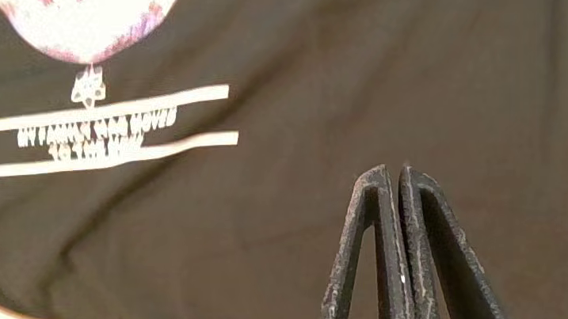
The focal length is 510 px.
I need the depth offset of the surface at (139, 62) relative to the surface at (338, 40), please.
Answer:
45 mm
From the surface at (193, 290), how far is the surface at (139, 62)?
Answer:
117 mm
Is the surface at (142, 191) nearer to the point the photo was taken from than the surface at (560, 163)? Reply YES or NO.
Answer:
NO
